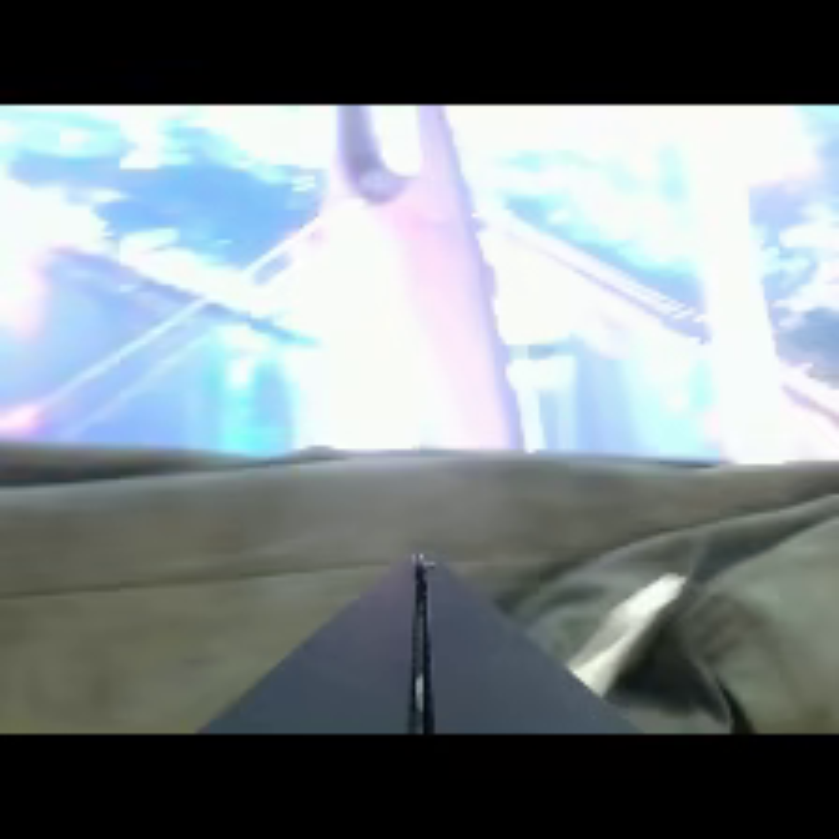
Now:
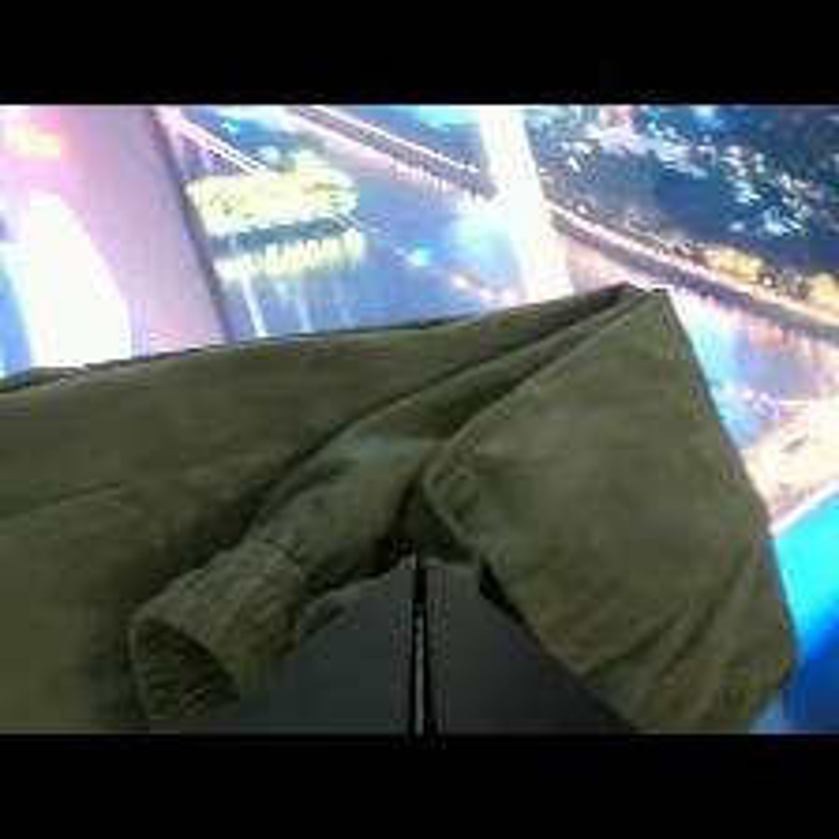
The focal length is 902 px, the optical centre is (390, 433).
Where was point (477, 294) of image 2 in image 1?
[751, 438]
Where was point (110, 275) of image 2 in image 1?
[403, 361]
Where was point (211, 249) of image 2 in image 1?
[499, 351]
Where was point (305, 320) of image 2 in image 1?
[575, 434]
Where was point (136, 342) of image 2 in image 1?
[415, 428]
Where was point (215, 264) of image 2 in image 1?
[499, 366]
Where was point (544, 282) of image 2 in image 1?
[825, 438]
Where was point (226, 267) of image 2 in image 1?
[509, 371]
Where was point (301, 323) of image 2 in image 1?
[570, 437]
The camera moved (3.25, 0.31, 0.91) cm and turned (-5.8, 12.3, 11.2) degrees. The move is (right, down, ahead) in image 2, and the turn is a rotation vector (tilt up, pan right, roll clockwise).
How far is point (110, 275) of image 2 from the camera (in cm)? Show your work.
In image 1: (403, 361)
Lens distortion: small
Without the rotation = (403, 361) rotated by (5.8, -12.3, -11.2) degrees = (183, 284)
Disparity in x = 183 - 110 = 73 px
Pixels from centre = 183 - 390 = -207 px
Depth = (focal length * move right - pixels from centre * move ahead) / disparity = (902 * 3.25 - (-207) * 0.91) / 73 = (2931.5 - (-188.37)) / 73 = 3119.87 / 73 = 42.7 cm
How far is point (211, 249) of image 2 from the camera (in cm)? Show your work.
In image 1: (499, 351)
Lens distortion: small
Without the rotation = (499, 351) rotated by (5.8, -12.3, -11.2) degrees = (278, 257)
Disparity in x = 278 - 211 = 67 px
Pixels from centre = 278 - 390 = -112 px
Depth = (focal length * move right - pixels from centre * move ahead) / disparity = (902 * 3.25 - (-112) * 0.91) / 67 = (2931.5 - (-101.92)) / 67 = 3033.42 / 67 = 45.3 cm
